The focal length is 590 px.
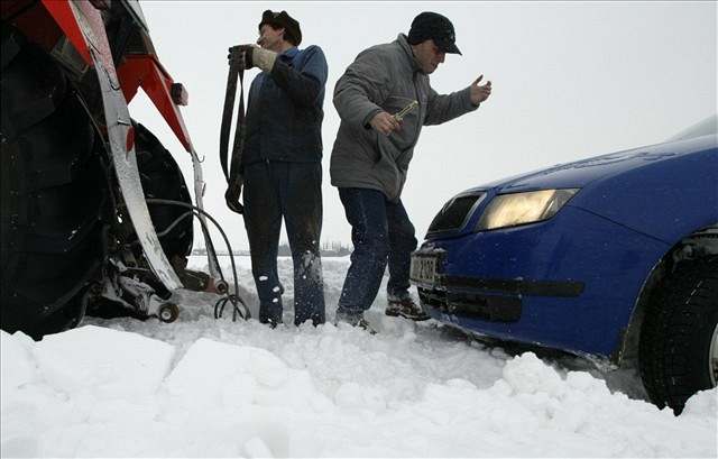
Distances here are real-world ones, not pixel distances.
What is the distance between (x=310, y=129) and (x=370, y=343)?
3.96ft

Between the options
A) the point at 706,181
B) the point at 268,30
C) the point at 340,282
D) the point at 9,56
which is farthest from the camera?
the point at 340,282

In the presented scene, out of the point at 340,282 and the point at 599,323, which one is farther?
the point at 340,282

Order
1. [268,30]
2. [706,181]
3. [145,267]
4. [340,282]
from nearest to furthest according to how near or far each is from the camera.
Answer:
[706,181] → [145,267] → [268,30] → [340,282]

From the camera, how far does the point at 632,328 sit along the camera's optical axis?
222 cm

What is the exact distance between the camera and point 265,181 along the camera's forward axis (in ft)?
10.1

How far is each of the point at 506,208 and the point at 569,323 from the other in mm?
532

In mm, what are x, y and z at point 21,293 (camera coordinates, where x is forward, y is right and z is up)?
(1740, -998, -189)

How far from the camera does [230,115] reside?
313cm

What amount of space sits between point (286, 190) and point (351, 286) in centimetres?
61

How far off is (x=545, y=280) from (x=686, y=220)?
53 cm

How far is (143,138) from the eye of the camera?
3123mm

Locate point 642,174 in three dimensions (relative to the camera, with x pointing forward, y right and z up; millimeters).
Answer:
(2150, 1036, 201)

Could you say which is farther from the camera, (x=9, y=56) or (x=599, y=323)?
(x=599, y=323)

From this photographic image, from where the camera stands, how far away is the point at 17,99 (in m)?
1.67

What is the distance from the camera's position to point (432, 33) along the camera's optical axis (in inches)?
134

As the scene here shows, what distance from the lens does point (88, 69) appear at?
213 cm

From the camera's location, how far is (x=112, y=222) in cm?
235

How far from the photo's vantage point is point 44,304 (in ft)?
5.87

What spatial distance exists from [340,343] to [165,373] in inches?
36.8

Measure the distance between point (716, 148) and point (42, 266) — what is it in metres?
2.38

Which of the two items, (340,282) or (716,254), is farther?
(340,282)

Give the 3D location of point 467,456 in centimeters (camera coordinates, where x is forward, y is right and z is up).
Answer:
(130, 24, -50)
